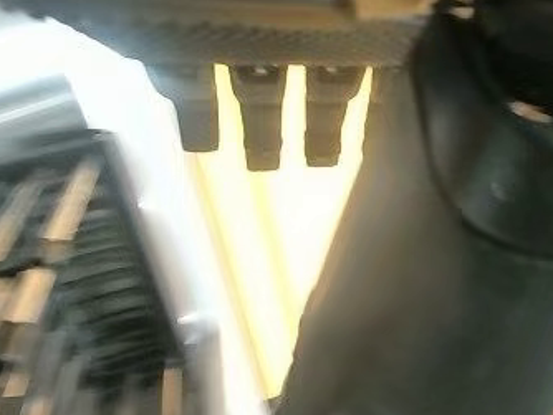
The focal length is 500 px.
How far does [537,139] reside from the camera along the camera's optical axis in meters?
0.049

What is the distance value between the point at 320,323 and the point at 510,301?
28 millimetres

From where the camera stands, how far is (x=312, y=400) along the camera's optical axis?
7.9 centimetres

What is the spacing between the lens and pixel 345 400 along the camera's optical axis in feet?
0.243

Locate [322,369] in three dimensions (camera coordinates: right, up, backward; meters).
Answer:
(0.007, -0.025, -0.076)

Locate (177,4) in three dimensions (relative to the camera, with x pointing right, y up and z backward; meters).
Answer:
(-0.012, 0.026, -0.065)

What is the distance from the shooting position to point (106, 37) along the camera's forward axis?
0.076 m

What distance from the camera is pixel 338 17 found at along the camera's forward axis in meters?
0.065

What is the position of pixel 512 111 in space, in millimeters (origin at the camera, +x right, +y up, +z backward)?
(24, 10, -49)

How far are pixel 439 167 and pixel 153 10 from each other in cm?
4.2

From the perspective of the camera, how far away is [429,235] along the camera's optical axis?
5.8cm

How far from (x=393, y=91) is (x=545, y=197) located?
0.022 metres

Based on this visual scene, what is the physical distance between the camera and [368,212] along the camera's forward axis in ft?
0.210

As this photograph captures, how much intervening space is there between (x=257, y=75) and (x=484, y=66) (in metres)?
0.065

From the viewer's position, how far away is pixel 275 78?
0.350ft

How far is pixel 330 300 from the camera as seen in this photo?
0.073 metres

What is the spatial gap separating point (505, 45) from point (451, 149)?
13 millimetres

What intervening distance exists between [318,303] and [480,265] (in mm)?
28
